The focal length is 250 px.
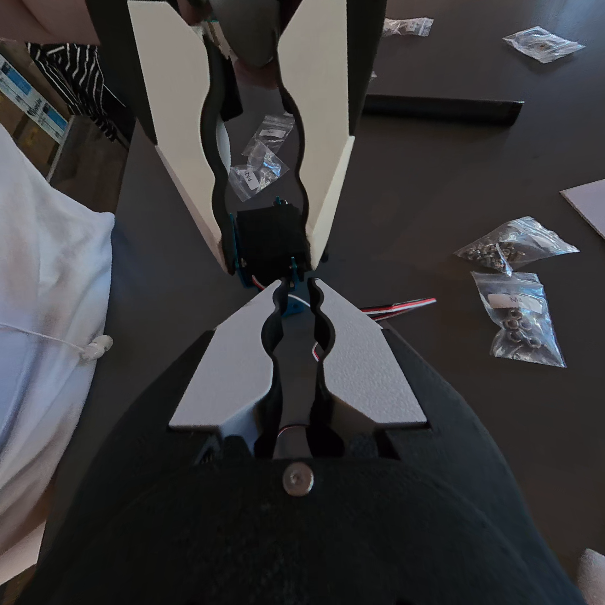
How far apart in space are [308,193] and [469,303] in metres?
0.130

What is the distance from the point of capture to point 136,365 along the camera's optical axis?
0.641 feet

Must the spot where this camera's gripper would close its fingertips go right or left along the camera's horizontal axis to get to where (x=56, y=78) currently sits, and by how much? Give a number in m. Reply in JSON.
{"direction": "left", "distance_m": 1.296}

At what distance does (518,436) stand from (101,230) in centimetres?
34.1

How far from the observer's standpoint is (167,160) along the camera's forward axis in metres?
0.106

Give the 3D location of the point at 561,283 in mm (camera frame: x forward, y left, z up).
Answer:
(160, -164, 12)

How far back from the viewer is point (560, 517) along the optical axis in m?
0.118

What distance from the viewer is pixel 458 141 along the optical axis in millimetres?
226

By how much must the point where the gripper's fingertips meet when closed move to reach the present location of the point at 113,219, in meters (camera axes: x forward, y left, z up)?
(0.114, 0.197, 0.074)

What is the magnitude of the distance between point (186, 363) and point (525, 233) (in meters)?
0.213

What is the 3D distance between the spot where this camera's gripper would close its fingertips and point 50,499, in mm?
228

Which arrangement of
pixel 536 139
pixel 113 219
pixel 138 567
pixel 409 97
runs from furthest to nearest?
pixel 113 219, pixel 409 97, pixel 536 139, pixel 138 567

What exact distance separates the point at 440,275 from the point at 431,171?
103 millimetres

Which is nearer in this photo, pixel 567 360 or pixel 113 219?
pixel 567 360

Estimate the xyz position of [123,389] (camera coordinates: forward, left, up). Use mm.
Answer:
(189, 133, -65)

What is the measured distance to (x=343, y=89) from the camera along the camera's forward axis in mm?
95

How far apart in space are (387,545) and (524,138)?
0.986ft

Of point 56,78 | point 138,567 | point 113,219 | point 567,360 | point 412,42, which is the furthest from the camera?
point 56,78

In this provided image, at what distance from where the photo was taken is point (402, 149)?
0.235 m

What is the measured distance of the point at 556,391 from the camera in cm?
13.8

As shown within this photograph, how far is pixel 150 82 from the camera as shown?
9.3 cm

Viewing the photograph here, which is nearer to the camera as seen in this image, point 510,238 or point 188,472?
point 188,472

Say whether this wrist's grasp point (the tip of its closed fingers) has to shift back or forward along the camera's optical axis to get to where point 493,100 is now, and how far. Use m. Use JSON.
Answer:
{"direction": "forward", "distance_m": 0.085}

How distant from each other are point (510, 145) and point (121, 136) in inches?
88.77

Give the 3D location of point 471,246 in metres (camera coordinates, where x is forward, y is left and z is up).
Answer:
(0.180, -0.120, 0.040)

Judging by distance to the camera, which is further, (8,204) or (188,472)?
(8,204)

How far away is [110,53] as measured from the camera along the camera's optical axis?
0.294 feet
